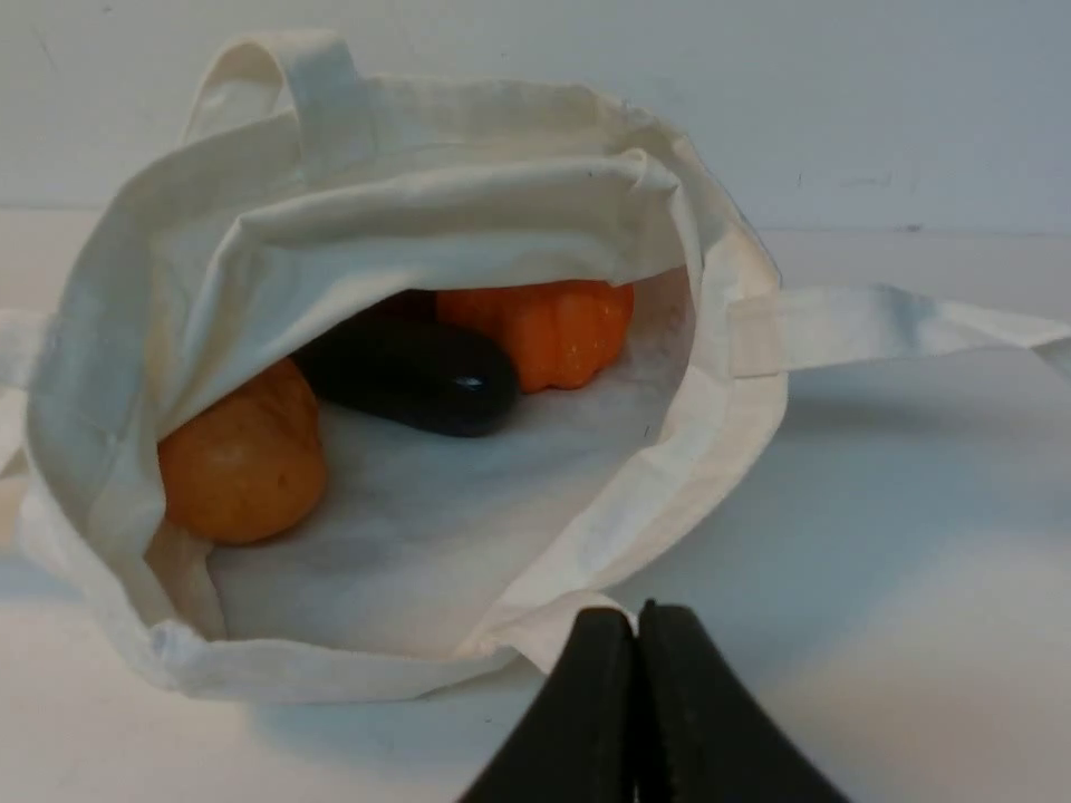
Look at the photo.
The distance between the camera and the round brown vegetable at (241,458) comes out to 32.3cm.
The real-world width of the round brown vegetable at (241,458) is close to 5.8cm.
